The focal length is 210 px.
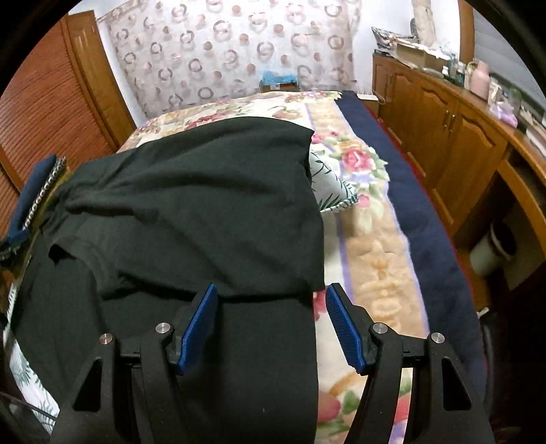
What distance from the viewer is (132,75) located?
50.64 inches

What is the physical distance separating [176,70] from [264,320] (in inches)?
83.48

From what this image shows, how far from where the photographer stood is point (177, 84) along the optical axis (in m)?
1.476

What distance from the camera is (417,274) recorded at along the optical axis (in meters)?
0.394

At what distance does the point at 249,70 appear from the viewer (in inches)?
55.94

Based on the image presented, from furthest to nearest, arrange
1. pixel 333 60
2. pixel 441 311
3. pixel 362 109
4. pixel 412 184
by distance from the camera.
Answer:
pixel 333 60 → pixel 362 109 → pixel 412 184 → pixel 441 311

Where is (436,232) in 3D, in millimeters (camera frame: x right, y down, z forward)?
(439, -3, 449)

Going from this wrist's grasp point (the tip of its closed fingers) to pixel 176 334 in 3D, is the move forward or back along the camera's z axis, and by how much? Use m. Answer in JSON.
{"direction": "back", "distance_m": 0.056}

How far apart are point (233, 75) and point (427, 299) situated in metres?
1.978

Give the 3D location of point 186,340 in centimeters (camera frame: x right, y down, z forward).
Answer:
(-3.4, 4.2, 7.2)

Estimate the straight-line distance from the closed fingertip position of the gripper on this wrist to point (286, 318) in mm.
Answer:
47

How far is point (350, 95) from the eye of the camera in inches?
40.34

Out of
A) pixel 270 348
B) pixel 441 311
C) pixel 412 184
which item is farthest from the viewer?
pixel 412 184

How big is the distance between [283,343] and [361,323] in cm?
8.6

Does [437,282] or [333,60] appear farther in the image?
[333,60]

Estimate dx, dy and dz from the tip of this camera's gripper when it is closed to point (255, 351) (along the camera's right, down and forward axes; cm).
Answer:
(-1.4, 5.3, 1.6)

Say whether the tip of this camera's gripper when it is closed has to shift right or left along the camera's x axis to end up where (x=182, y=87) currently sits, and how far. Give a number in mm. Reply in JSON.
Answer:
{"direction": "left", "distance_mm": 839}

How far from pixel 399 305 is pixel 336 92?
1222 millimetres

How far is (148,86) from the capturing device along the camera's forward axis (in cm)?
143.4

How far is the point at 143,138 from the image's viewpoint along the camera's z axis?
105.8 cm

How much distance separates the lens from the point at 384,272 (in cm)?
40.8

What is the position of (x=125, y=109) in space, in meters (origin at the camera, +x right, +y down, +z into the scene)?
(-1.400, -1.183, 1.413)

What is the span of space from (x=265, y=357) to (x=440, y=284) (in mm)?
449

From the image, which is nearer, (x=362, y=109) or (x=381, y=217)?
(x=381, y=217)

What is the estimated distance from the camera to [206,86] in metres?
1.529

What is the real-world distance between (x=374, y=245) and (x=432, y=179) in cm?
90.5

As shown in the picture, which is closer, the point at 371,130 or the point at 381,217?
the point at 381,217
